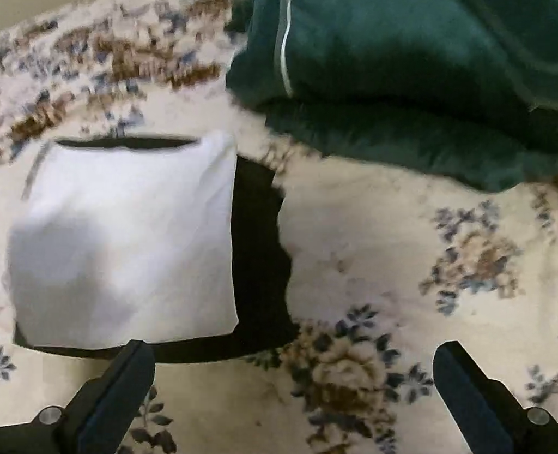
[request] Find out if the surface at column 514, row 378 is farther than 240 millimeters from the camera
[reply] Yep
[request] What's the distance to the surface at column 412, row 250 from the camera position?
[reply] 421 millimeters
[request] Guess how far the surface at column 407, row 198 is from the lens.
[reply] 458 millimeters
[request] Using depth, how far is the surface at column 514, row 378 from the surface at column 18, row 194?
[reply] 713 millimeters
